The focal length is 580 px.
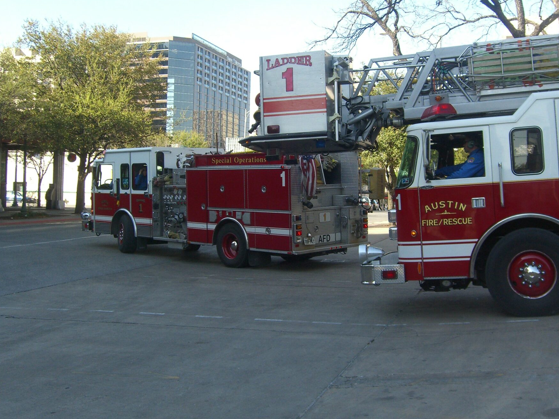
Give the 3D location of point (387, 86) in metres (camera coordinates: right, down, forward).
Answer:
(2.08, -2.38, 11.08)

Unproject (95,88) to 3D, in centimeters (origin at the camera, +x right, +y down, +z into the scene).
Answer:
(-1010, -667, 3175)

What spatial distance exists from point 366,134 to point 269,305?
10.1 ft

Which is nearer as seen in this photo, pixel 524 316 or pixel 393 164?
pixel 524 316

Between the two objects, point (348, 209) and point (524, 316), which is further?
point (348, 209)

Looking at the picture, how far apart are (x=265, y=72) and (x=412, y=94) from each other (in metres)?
2.54

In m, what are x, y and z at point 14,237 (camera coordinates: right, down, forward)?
(-8.88, 0.92, 19.51)

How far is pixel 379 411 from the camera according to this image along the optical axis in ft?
14.6

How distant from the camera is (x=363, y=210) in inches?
521

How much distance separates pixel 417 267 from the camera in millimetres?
7195

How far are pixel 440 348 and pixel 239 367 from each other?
2.10 meters

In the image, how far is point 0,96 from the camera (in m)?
26.5

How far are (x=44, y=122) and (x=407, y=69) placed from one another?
81.8 ft

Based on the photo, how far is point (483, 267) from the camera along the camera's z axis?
7268mm

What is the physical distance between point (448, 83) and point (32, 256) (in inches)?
444

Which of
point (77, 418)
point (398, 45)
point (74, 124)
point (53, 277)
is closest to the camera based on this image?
point (77, 418)

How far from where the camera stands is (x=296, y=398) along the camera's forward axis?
191 inches

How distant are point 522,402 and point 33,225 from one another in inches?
993

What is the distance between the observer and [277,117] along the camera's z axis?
369 inches

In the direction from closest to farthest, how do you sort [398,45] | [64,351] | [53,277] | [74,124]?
[64,351], [53,277], [398,45], [74,124]

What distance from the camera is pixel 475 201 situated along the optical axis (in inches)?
276

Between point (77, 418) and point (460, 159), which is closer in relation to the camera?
point (77, 418)

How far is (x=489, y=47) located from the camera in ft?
25.2
